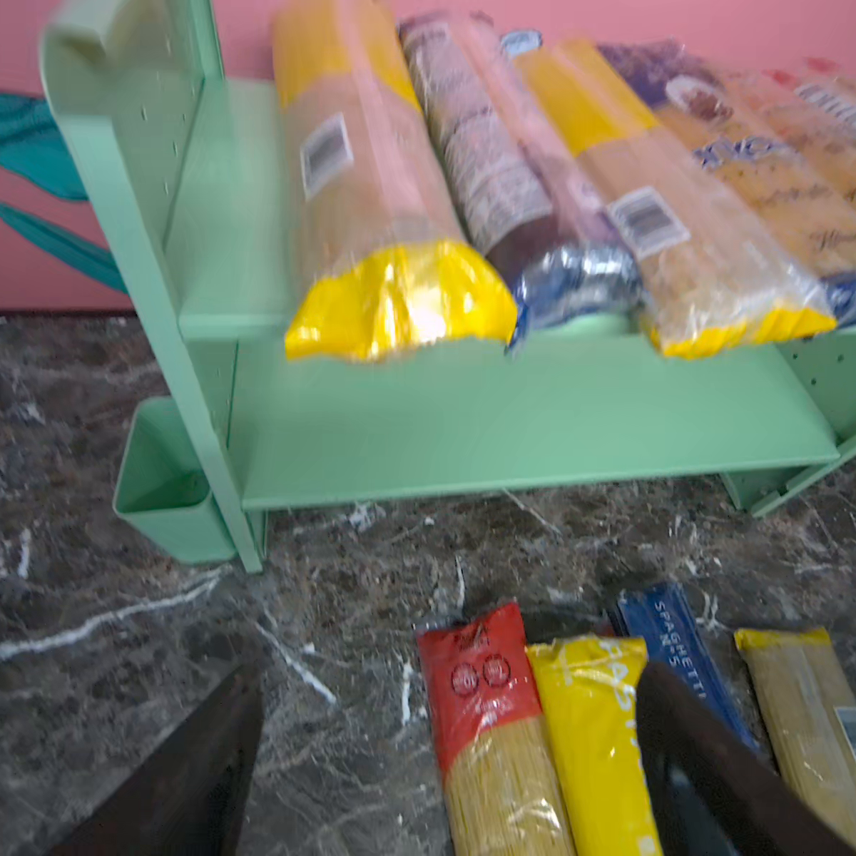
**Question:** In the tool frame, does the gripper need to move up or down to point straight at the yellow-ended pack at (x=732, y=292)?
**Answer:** up

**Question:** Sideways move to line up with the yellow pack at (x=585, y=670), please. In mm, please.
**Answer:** 102 millimeters to the right

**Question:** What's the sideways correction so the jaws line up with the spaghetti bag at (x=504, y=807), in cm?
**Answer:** 4.1 centimeters to the right

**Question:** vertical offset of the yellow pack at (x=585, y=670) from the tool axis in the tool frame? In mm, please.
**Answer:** 219 millimeters down

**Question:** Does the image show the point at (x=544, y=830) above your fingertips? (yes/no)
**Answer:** no

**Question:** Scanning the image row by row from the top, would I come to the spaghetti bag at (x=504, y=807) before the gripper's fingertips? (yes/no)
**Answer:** no

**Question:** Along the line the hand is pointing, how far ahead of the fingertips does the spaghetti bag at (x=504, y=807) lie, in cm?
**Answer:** 11.1 centimeters

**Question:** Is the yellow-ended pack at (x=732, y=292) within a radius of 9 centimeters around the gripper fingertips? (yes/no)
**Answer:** no

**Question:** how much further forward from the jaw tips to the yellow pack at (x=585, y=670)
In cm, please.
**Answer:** 16.7 centimeters

